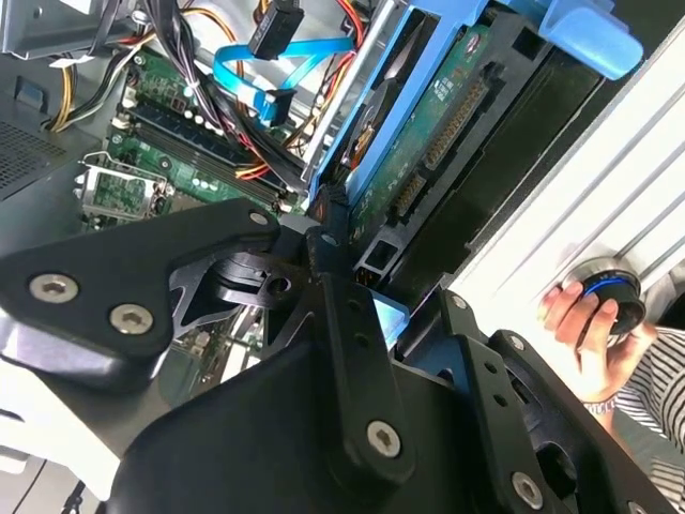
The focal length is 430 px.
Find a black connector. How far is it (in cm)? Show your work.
Pixel: (274, 32)
Opposite edges: (261, 20), (293, 37)
Apparent size = √((293 − 261)² + (37 − 20)²) = 36 px
Actual size ≈ 1.5 cm
Depth = focal length × actual size / apparent size = 430 × 1.5 / 36 = 17.9 cm
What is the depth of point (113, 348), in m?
0.06
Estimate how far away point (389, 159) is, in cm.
13.0
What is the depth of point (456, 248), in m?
0.12
